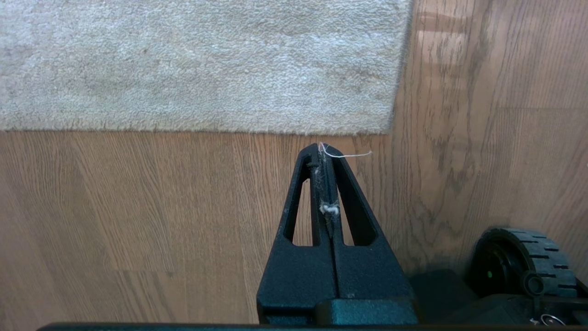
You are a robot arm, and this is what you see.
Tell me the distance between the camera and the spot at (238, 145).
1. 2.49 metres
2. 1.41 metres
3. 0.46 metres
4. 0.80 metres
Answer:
3
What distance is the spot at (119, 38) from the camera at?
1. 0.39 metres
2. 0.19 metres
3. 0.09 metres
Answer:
1
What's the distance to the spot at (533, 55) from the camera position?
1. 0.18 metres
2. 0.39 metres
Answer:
2
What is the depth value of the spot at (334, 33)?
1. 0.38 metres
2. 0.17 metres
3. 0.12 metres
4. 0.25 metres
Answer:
1
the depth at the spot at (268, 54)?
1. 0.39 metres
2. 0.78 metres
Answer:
1
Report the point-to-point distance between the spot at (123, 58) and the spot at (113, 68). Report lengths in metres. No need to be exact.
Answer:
0.02 metres.
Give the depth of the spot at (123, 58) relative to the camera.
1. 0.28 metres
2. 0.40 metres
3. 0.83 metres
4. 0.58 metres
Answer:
2
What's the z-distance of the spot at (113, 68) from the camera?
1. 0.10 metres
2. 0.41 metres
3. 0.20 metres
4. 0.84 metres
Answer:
2
